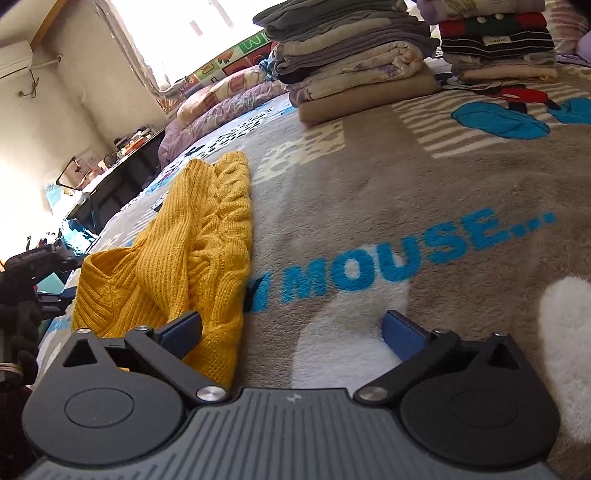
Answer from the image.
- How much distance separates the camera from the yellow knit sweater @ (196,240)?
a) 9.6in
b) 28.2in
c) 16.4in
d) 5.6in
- a
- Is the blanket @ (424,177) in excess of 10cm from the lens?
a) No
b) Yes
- b
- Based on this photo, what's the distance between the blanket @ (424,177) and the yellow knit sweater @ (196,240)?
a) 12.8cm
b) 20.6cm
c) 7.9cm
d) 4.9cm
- b
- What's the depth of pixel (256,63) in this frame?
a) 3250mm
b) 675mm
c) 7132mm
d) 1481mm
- d
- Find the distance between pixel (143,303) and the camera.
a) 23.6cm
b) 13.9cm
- a
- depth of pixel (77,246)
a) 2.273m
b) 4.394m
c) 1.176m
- c
